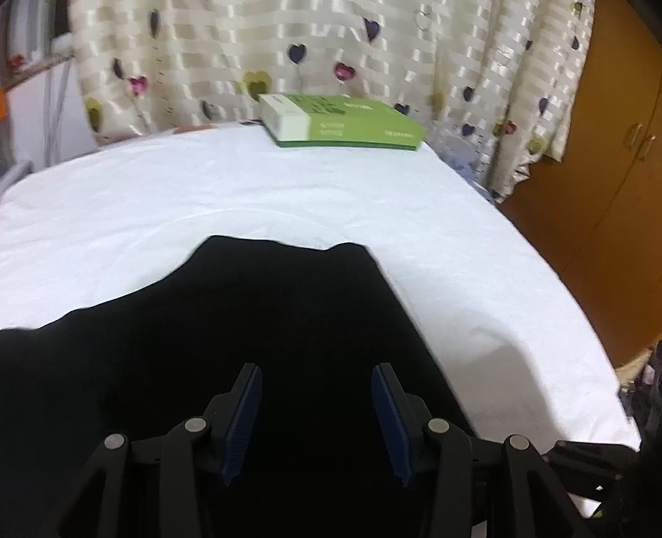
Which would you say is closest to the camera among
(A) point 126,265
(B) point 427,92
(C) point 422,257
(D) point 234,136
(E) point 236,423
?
(E) point 236,423

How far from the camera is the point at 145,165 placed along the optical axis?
0.28 metres

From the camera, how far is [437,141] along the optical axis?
23.75 inches

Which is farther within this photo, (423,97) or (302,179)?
(423,97)

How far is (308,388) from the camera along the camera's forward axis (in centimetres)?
13.6

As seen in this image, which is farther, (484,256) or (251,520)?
(484,256)

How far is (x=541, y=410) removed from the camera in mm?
155

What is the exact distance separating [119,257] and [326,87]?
54.6cm

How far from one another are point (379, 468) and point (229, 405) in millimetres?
87

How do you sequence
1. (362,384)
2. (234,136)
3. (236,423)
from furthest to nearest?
(234,136) > (362,384) > (236,423)

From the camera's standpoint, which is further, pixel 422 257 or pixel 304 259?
pixel 422 257

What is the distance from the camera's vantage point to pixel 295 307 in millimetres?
166

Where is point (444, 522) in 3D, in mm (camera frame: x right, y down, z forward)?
(25, 52, 38)

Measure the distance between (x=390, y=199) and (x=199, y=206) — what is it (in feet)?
0.64

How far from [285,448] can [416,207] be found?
0.27m

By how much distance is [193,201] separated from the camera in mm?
239

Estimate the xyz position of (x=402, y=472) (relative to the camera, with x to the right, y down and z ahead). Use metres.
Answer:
(0.021, 0.056, 0.063)

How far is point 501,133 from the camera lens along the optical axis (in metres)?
0.70

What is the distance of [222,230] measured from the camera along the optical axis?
218 mm

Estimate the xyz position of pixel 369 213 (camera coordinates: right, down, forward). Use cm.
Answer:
(3.8, -5.4, 27.2)

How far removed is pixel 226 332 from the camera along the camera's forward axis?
0.483ft

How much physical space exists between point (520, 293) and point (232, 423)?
28.1cm

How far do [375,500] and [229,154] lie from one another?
1.183ft
